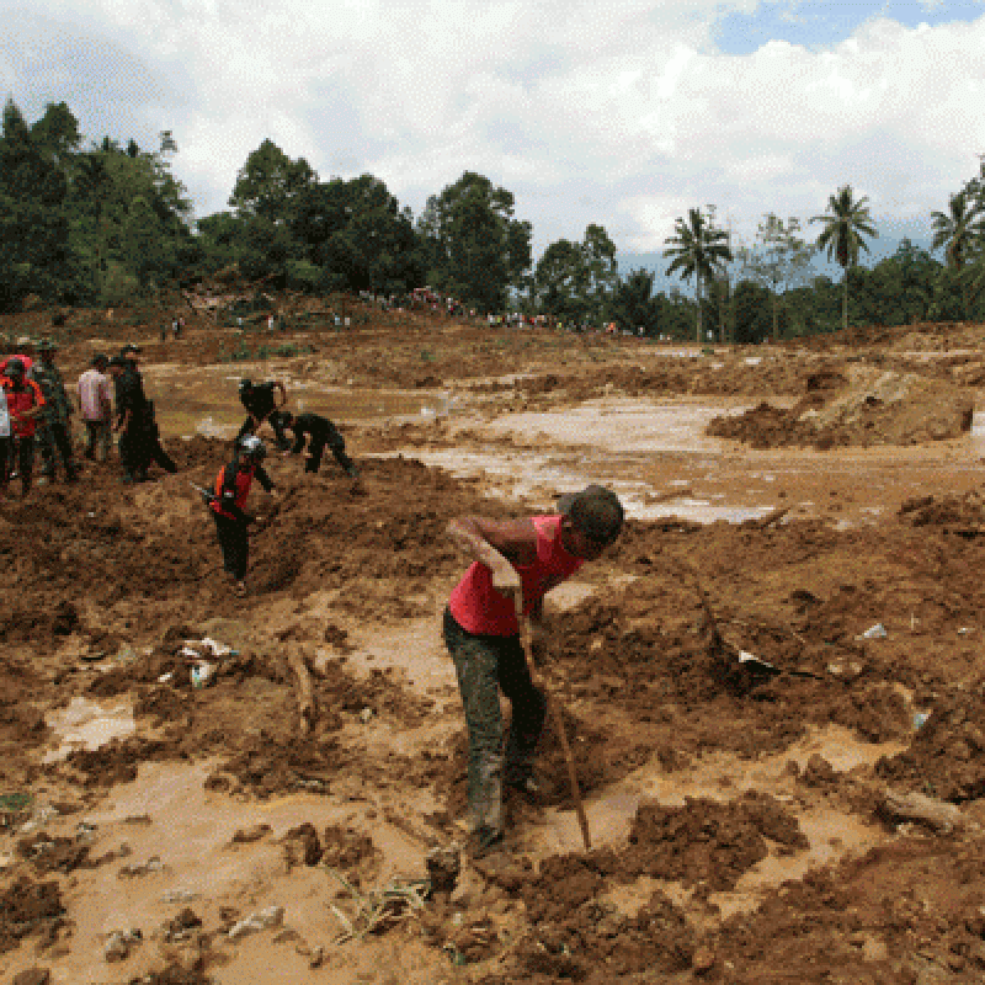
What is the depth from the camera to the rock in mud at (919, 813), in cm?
359.2
